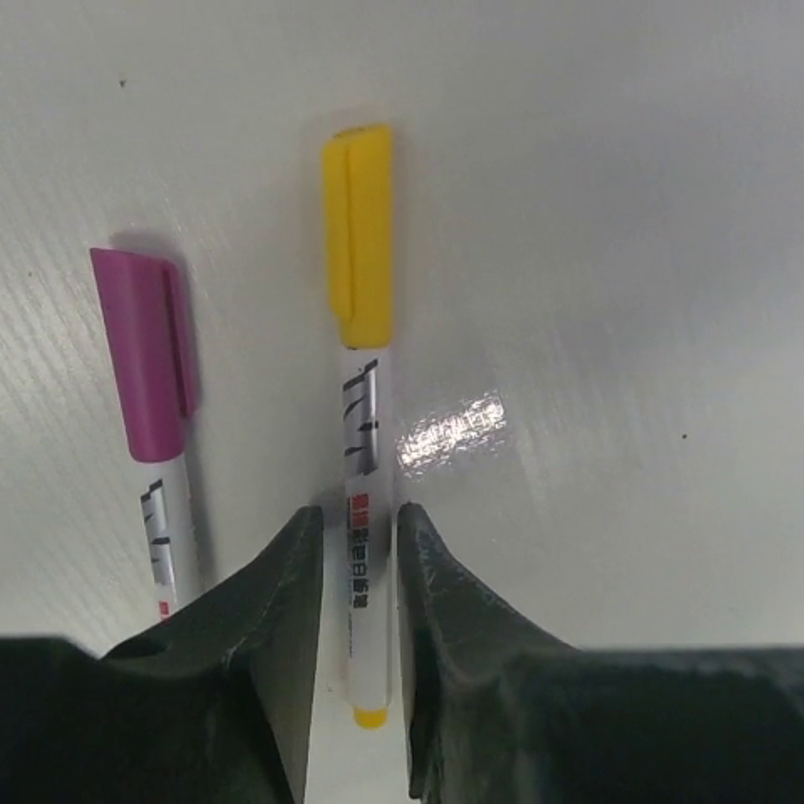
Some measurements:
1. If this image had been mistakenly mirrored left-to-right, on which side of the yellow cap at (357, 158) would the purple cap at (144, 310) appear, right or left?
right
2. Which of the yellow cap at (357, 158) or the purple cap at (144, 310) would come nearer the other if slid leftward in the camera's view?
the yellow cap
